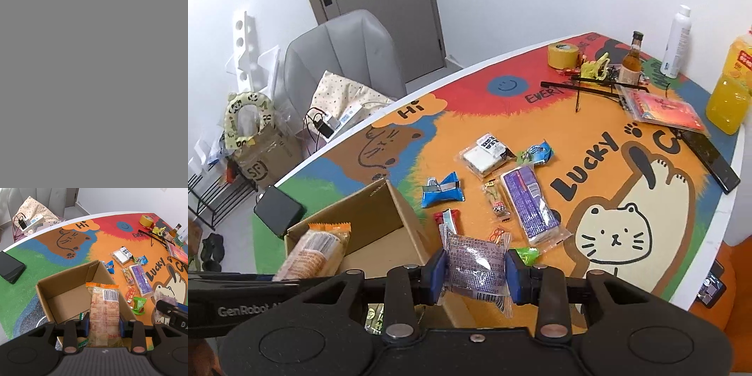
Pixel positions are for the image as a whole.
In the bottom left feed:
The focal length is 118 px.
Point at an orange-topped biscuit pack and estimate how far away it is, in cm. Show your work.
Position in the image: (104, 308)
Opposite edges: (90, 314), (119, 314)
Apparent size = 119 − 90 = 29 px
Real size ≈ 3.3 cm
Distance from the camera = focal length × real size / apparent size = 118 × 3.3 / 29 = 13.4 cm
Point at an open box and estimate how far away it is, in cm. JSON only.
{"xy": [68, 292], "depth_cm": 30.5}
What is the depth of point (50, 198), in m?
0.638
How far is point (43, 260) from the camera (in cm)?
33.0
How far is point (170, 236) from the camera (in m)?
0.567
